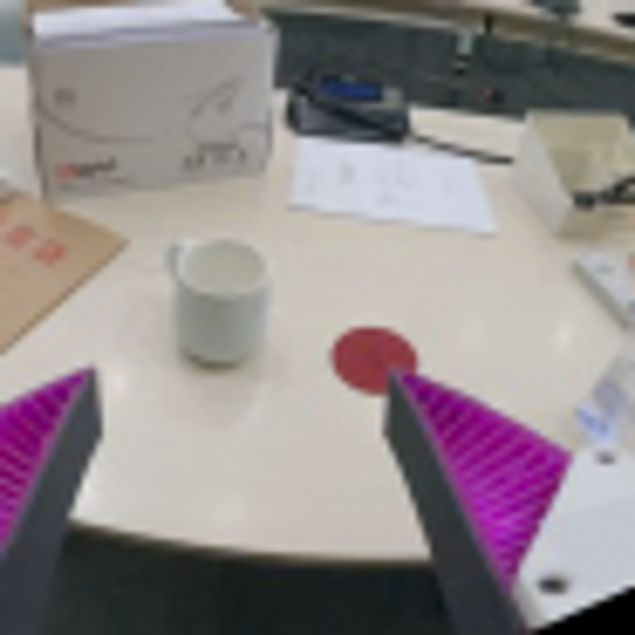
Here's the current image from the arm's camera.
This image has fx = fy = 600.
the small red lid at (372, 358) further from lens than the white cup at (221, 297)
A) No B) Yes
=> B
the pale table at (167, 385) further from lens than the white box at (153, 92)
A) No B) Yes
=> A
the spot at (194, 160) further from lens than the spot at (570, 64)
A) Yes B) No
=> B
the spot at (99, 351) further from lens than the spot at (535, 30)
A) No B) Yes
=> A
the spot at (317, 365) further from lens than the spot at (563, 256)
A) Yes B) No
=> B
